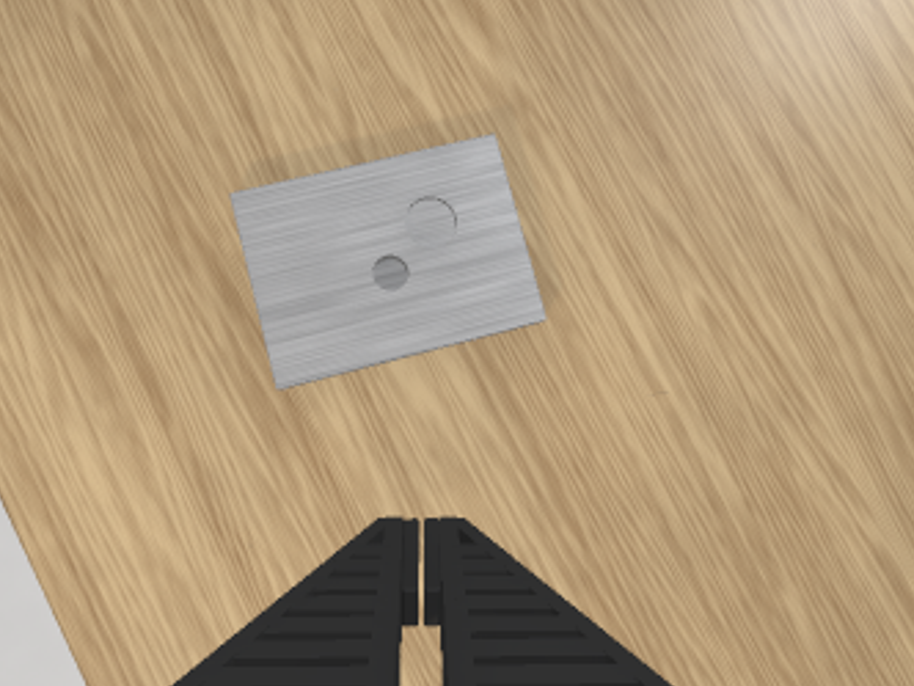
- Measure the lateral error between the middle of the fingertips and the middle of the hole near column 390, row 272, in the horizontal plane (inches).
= 3
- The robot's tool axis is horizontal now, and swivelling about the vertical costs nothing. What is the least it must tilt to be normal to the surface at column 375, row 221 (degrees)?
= 90
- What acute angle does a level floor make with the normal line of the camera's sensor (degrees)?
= 82
